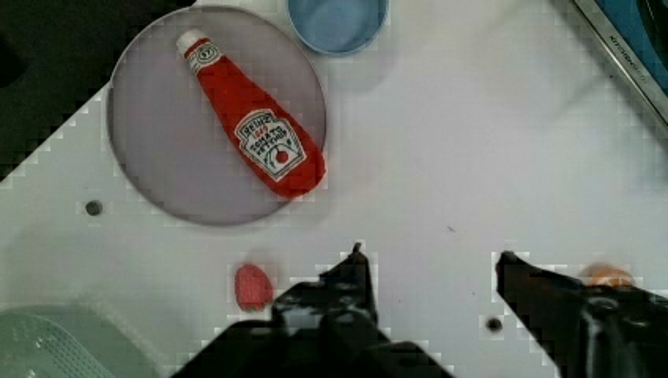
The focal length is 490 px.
Prompt: Taking depth into account, what's the distance between pixel [248, 358] and pixel [530, 252]?
Options: 528 mm | 1020 mm
Response: 528 mm

Prompt: What distance separates pixel [248, 358] from the camera?
Options: 51 mm | 166 mm | 92 mm | 28 mm
Response: 92 mm

Prompt: From where this photo was taken, how far away is pixel [530, 252]?
Options: 563 mm | 3675 mm | 1052 mm | 1966 mm
Response: 563 mm

Prompt: Depth of pixel [252, 352] from the viewer?
Options: 295 mm | 95 mm | 167 mm
Response: 95 mm

